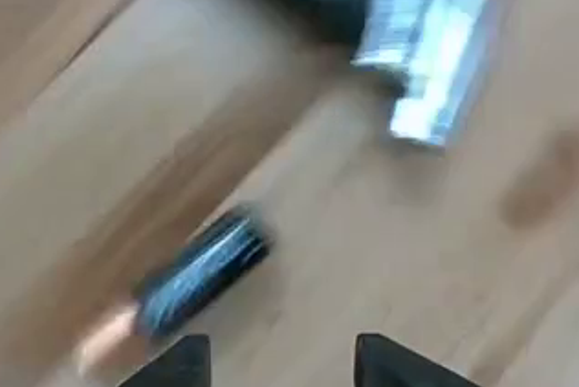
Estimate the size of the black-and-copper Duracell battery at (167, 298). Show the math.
Actual size: about 5.3 cm
Endpoints: (80, 371), (260, 222)
Apparent size = sqrt((260 - 80)^2 + (371 - 222)^2) = 234 px
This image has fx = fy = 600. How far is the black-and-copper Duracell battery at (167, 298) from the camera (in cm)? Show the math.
Distance from the camera = focal length * actual size / apparent size = 600 * 5.3 / 234 = 13.6 cm
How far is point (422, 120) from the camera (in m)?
0.144
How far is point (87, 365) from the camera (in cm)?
13.4
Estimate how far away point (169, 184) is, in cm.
13.2
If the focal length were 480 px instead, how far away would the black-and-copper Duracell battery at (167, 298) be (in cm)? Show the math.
Distance from the camera = focal length * actual size / apparent size = 480 * 5.3 / 234 = 10.9 cm
